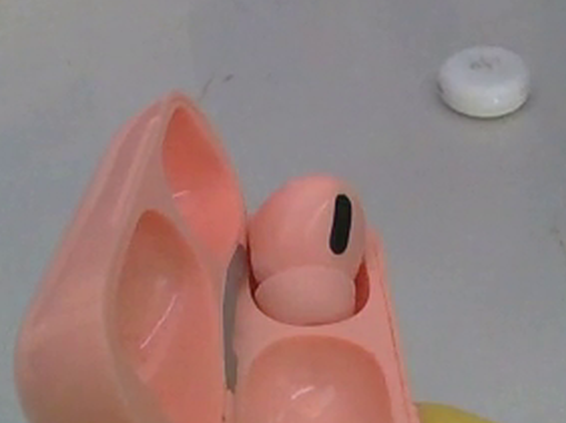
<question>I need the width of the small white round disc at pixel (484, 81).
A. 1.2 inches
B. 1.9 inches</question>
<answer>B</answer>
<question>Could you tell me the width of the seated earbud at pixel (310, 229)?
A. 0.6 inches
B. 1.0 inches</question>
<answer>A</answer>
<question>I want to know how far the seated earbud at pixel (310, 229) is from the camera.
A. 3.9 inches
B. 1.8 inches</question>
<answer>A</answer>
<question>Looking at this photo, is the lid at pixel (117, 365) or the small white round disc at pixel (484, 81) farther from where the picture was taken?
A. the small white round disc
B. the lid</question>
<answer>A</answer>
